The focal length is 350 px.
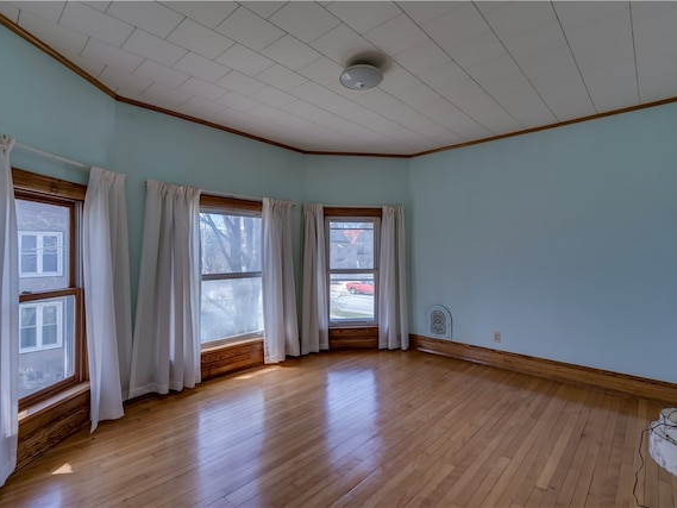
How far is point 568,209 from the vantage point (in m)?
3.49

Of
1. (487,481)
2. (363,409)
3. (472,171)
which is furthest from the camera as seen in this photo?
(472,171)

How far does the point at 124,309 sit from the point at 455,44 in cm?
320

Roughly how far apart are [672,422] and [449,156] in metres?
3.56

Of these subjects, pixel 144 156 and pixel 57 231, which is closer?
pixel 57 231

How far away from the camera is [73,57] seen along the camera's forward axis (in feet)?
8.03

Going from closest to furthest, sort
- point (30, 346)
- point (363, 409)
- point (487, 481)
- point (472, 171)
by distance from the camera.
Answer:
1. point (487, 481)
2. point (30, 346)
3. point (363, 409)
4. point (472, 171)

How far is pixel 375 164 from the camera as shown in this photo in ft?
15.5

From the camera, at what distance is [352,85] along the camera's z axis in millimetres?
2570

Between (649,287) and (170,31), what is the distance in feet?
13.9

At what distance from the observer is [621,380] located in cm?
317

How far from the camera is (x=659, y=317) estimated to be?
2.99 meters

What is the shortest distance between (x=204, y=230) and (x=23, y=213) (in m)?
1.49

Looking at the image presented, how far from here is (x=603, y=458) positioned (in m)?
2.18

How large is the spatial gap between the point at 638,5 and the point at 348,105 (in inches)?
79.4

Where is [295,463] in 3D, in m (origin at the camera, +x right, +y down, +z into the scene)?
(-0.27, 1.31, 2.20)

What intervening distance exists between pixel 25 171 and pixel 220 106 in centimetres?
158

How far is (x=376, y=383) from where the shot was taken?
11.5 feet

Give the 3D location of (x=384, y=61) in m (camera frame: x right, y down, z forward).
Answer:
(0.33, -1.34, 2.42)

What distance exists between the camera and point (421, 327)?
464 cm

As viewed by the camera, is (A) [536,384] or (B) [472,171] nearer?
(A) [536,384]

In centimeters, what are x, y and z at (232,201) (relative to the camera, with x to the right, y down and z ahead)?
(-114, -57, 380)

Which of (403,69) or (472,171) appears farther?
(472,171)
